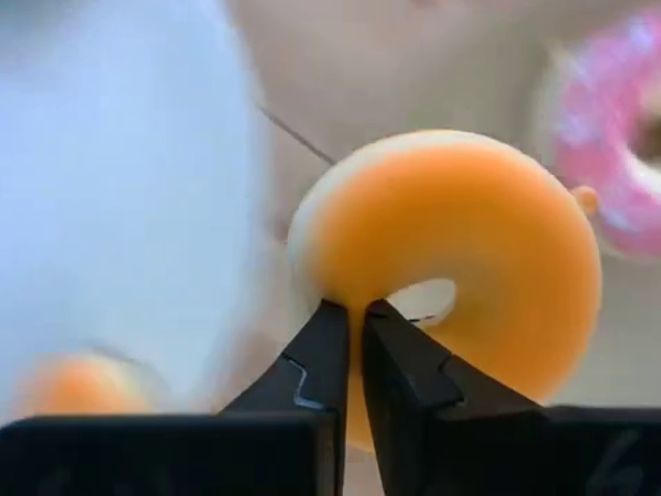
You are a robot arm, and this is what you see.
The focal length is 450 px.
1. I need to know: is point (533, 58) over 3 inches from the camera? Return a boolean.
True
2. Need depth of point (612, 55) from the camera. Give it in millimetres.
144 millimetres from the camera.
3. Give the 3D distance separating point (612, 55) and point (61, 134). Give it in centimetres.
The distance is about 26.7 centimetres.
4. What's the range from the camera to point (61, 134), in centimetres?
Close to 25.0 centimetres.
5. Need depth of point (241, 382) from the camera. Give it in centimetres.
Approximately 23.3 centimetres.
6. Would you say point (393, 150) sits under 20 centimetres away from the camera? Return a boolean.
True
